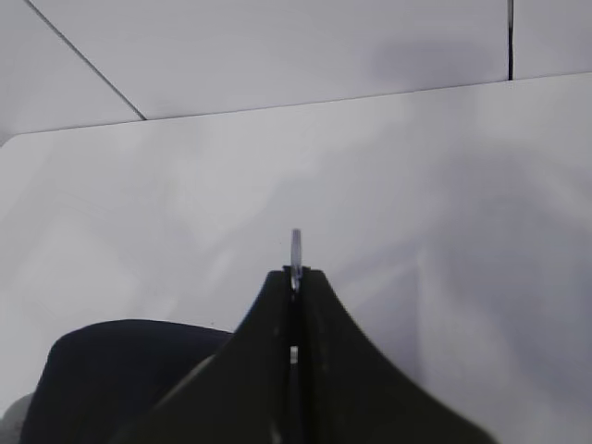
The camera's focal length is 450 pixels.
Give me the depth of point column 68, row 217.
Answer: Point column 68, row 217 is at a depth of 548 mm.
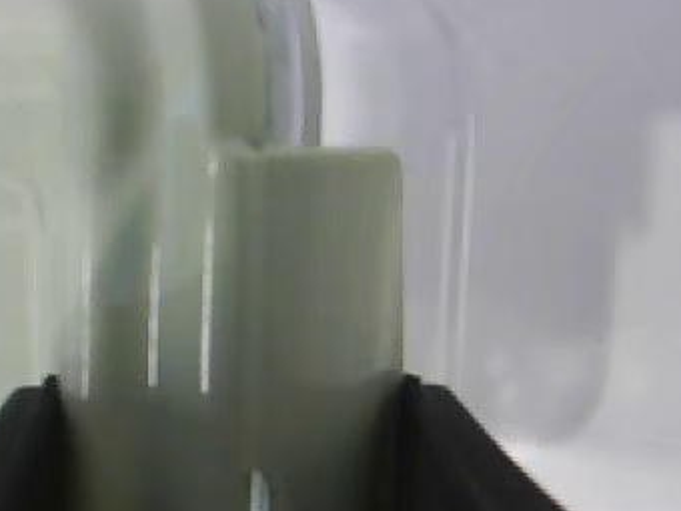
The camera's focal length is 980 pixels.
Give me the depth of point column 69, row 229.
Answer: Point column 69, row 229 is at a depth of 109 mm.
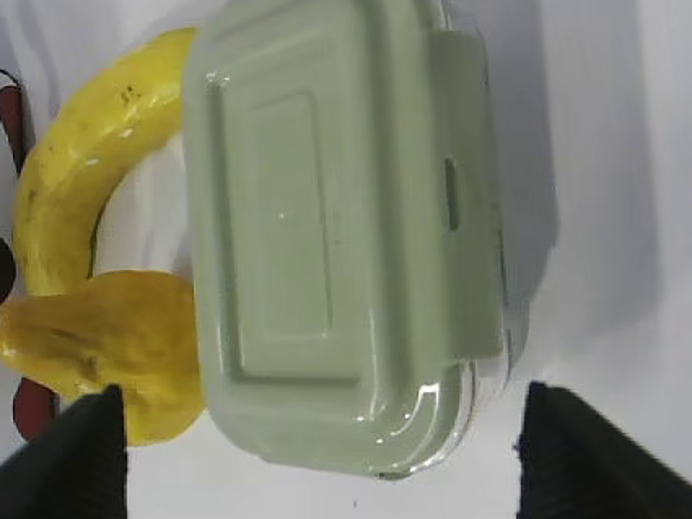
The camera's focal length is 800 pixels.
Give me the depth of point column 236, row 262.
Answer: Point column 236, row 262 is at a depth of 249 mm.
